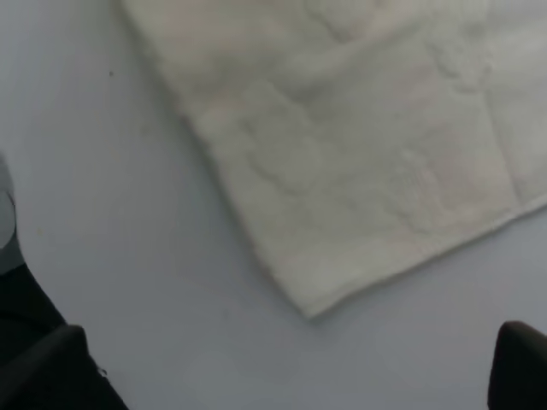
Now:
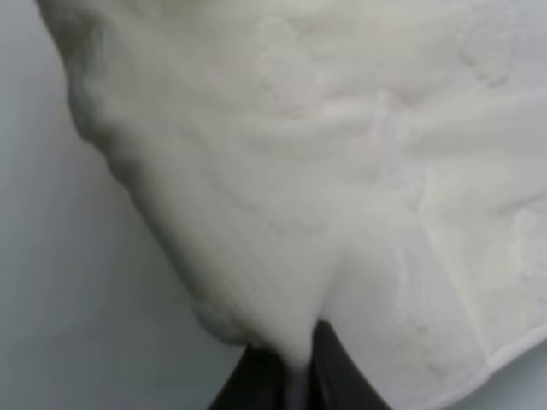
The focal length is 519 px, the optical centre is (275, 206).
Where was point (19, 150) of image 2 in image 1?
[32, 97]
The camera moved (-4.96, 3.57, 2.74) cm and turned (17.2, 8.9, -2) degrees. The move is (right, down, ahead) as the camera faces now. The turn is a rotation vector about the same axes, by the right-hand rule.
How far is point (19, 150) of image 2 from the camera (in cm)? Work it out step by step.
In image 1: (32, 97)
Lens distortion: small
With the camera's turn undone = (32, 97) rotated by (-17.2, -8.9, 2) degrees = (-67, 242)
Parallax in y = 242 - 150 = 92 px
Pixels from centre = 242 - 206 = 36 px
Depth = (focal length * move down - pixels from centre * move ahead) / parallax = (519 * 3.57 - 36 * 2.74) / 92 = (1852.83 - 98.64) / 92 = 1754.19 / 92 = 19.1 cm
